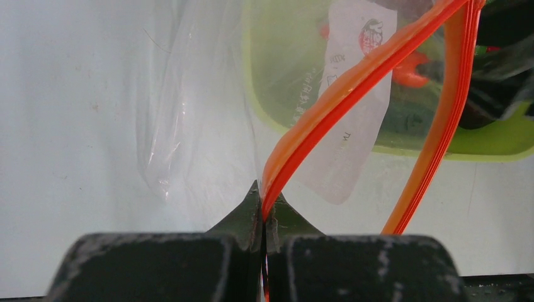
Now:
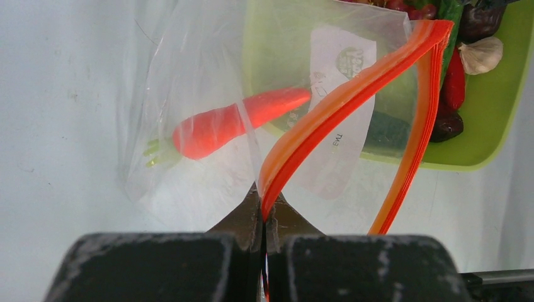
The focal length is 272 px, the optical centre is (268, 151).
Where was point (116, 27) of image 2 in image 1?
[128, 39]
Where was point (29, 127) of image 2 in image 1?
[60, 138]
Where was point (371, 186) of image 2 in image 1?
[396, 181]
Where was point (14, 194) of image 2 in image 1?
[53, 198]
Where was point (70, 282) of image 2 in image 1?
on the gripper
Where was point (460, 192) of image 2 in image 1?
[505, 185]
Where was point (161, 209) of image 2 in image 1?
[180, 210]
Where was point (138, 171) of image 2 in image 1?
[157, 174]
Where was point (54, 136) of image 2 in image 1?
[81, 145]
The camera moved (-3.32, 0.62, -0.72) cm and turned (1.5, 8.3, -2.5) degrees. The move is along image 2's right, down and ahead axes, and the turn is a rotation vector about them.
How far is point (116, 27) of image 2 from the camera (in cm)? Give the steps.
In image 1: (128, 39)
Lens distortion: small
Without the rotation = (128, 39) rotated by (-1.5, -8.3, 2.5) degrees = (81, 30)
Disparity in x = 81 - 116 = -35 px
Pixels from centre = 81 - 268 = -187 px
Depth = (focal length × move right - pixels from centre × move ahead) / disparity = (272 × (-3.32) - (-187) × (-0.72)) / (-35) = (-903.04 - 134.64) / (-35) = -1037.68 / (-35) = 29.6 cm
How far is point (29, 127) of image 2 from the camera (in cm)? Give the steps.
In image 1: (60, 138)
Lens distortion: small
Without the rotation = (60, 138) rotated by (-1.5, -8.3, 2.5) degrees = (-10, 133)
Disparity in x = -10 - 29 = -39 px
Pixels from centre = -10 - 268 = -278 px
Depth = (focal length × move right - pixels from centre × move ahead) / disparity = (272 × (-3.32) - (-278) × (-0.72)) / (-39) = (-903.04 - 200.16) / (-39) = -1103.2 / (-39) = 28.3 cm
